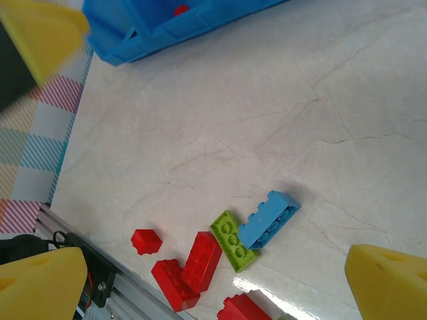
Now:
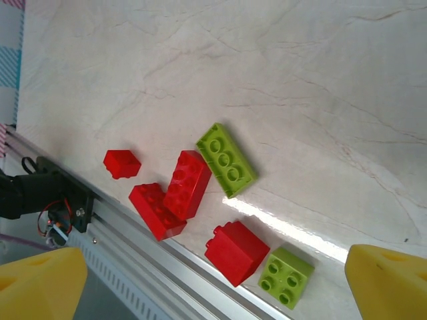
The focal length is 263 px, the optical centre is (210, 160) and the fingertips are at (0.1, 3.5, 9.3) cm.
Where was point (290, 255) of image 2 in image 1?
out of view
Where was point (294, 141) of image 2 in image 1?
[286, 226]
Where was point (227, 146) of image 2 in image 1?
[234, 228]
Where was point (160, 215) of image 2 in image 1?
[178, 288]
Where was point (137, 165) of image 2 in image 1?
[158, 243]
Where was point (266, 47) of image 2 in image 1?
[262, 155]
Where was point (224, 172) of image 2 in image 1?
[232, 250]
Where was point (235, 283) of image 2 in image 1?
out of view
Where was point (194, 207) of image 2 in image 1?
[207, 281]
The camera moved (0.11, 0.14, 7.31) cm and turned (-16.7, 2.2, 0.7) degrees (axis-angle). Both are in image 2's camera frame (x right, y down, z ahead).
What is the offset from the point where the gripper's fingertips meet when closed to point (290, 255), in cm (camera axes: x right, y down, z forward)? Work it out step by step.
Match in image 1: out of view, so can't triangulate
Depth ≈ 21.0 cm
Right of the camera = (x - centre x) * depth / focal length = (290 - 210) * 21.0 / 263 = 6.4 cm
Down from the camera = (y - centre y) * depth / focal length = (255 - 160) * 21.0 / 263 = 7.6 cm
Offset = (right, down, depth) - fingertips = (6.4, 7.6, 21.0) - (0.1, 3.5, 9.3) = (6.3, 4.1, 11.7) cm
Between the fingers? no
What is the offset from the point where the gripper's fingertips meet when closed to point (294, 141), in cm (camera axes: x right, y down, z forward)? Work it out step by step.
Match in image 1: (286, 226)
Lens distortion: small
Corrected for the turn = (286, 226) rotated by (16.7, -2.2, -0.7) degrees = (273, 147)
Disparity in x = 273 - 294 = -21 px
Pixels from centre = 273 - 210 = 63 px
Depth = (focal length * move right - pixels from centre * move ahead) / disparity = (263 * 0.11 - 63 * 7.31) / (-21) = (28.93 - 460.53) / (-21) = -431.6 / (-21) = 20.6 cm
Right of the camera = (x - centre x) * depth / focal length = (294 - 210) * 20.6 / 263 = 6.6 cm
Down from the camera = (y - centre y) * depth / focal length = (141 - 160) * 20.6 / 263 = -1.5 cm
Offset = (right, down, depth) - fingertips = (6.6, -1.5, 20.6) - (0.1, 3.5, 9.3) = (6.5, -5.0, 11.3) cm
Between the fingers? no
